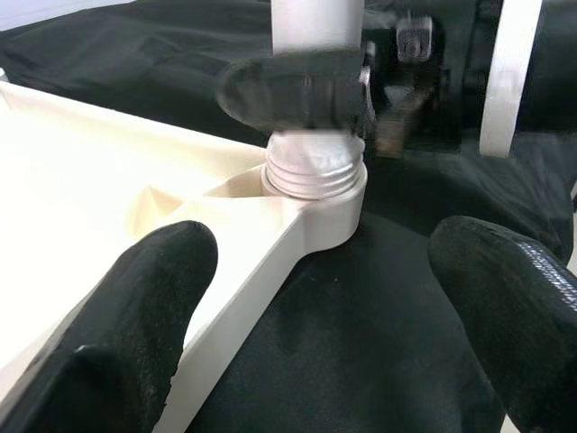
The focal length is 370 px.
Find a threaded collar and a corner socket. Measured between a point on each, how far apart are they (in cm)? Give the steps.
Threaded collar: at (312, 171), depth ≈ 15.2 cm
Corner socket: at (330, 202), depth ≈ 16.1 cm
Gap in the image plane ≈ 1.5 cm
Depth gap = 16.1 − 15.2 = 0.9 cm
Total distance = √(gap in the image plane² + depth gap²) = √(1.5² + 0.9²) = 1.7 cm
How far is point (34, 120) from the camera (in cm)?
25.4
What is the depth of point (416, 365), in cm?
14.3
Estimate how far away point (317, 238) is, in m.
0.173
